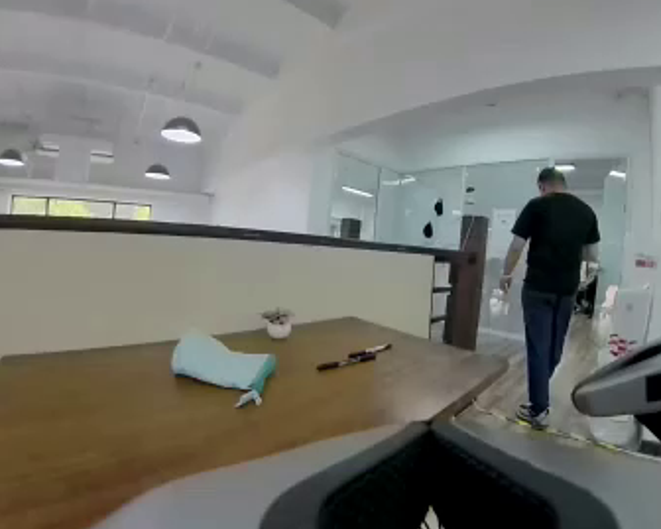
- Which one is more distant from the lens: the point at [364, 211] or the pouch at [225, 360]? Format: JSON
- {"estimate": "point at [364, 211]"}
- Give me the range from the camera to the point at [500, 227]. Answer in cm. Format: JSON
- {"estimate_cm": 337.3}
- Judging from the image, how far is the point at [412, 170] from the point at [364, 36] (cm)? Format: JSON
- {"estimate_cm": 212.3}
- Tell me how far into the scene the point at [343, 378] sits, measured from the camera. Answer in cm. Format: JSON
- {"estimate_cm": 56.3}
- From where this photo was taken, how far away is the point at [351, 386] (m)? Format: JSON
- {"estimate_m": 0.526}
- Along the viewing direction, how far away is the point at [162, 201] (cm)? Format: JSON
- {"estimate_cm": 499.9}
